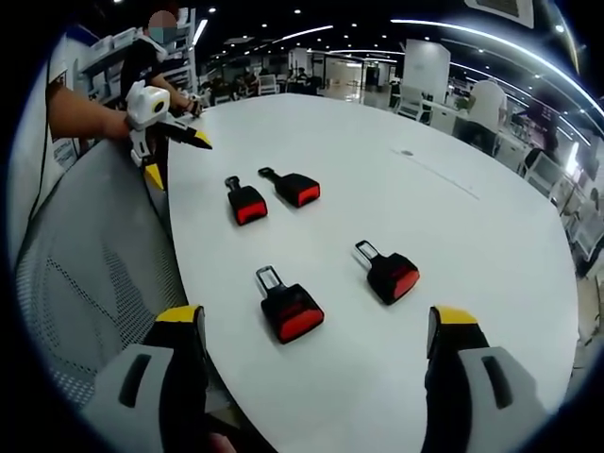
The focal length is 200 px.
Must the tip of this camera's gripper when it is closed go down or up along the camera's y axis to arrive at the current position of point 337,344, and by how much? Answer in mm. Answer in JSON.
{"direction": "down", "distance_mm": 57}

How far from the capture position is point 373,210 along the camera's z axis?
1.105 feet

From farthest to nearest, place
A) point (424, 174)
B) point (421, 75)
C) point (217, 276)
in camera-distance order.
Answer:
point (421, 75)
point (424, 174)
point (217, 276)

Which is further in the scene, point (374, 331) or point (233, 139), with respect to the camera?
point (233, 139)

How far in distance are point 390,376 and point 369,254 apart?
160 mm

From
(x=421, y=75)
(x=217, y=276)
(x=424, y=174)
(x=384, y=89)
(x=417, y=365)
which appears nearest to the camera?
(x=417, y=365)

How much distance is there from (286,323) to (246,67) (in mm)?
5747

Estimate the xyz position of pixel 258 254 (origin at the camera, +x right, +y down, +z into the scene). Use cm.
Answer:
(-6.6, 3.9, 25.9)

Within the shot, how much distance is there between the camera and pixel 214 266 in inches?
9.46

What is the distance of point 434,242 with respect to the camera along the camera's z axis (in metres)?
0.280

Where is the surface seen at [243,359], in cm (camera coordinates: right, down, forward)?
(-6.3, 13.1, 15.6)

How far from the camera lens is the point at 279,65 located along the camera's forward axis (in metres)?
4.010

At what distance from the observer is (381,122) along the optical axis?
0.828 m

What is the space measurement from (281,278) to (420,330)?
17.6cm

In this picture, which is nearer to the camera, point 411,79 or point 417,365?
point 417,365

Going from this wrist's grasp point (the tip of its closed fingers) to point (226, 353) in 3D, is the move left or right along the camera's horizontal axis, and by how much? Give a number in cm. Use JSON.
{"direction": "left", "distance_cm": 8.5}

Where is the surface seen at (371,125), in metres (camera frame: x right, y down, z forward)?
(0.278, -0.435, 0.767)

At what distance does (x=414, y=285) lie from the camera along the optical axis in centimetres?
22.2

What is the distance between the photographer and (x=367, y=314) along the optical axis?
0.197 meters

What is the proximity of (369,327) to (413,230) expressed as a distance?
187 millimetres

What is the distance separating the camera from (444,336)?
0.207 feet

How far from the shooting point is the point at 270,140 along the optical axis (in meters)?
0.580

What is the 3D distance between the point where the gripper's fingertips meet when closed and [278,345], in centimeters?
8.0

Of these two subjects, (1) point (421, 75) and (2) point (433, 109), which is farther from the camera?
(1) point (421, 75)

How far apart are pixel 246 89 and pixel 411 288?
458.7 cm

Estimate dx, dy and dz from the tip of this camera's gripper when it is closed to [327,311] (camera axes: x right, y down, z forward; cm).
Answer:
(1.7, 3.1, 7.5)

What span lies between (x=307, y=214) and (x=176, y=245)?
0.715ft
